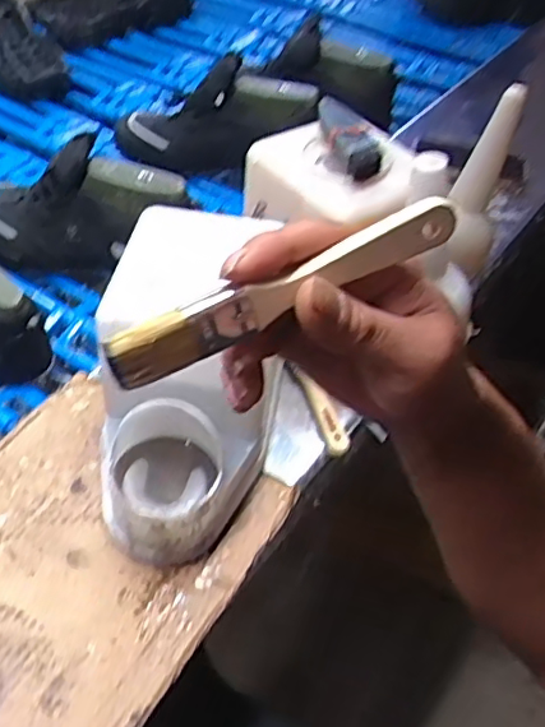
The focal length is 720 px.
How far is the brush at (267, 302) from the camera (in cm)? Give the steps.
Opposite edges: (111, 369), (454, 215)
Actual span across the view: about 15.8 cm
Span in the image = sqrt((454 - 111)^2 + (369 - 215)^2) = 376 px
Distance = focal length * actual span / span in the image = 720 * 15.8 / 376 = 30.3 cm
